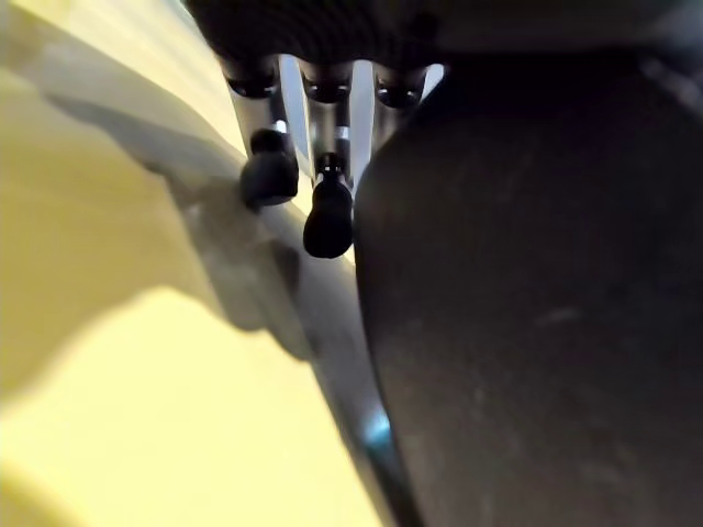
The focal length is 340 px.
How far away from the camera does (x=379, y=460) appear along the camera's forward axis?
3.26 inches

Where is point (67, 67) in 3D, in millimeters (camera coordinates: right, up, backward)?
(-69, 51, -81)

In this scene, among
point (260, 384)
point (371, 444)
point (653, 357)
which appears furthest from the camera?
point (371, 444)

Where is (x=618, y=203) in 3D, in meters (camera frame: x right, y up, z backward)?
(0.029, 0.009, -0.039)

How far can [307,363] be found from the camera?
8.7cm

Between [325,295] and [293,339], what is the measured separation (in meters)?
0.059

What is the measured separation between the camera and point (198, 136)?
0.325ft

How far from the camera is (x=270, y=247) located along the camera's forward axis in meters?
0.113

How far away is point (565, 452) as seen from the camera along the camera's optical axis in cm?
4.3

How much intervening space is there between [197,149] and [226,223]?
24 millimetres

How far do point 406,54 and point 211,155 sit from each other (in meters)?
0.073

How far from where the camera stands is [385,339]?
6.2cm

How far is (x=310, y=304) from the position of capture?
0.127 m

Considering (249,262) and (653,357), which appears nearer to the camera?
(653,357)

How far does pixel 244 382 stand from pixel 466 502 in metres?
0.041

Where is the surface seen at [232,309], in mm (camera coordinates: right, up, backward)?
(-25, -5, -69)

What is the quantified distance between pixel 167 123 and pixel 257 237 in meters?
0.037

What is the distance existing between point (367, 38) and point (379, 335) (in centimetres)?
4.6

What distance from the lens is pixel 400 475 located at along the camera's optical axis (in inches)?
3.57

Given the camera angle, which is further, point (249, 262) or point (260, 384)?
point (249, 262)

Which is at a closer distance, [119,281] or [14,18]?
[119,281]

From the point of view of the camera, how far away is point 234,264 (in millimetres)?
83

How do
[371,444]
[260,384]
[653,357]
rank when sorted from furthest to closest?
[371,444] > [260,384] > [653,357]
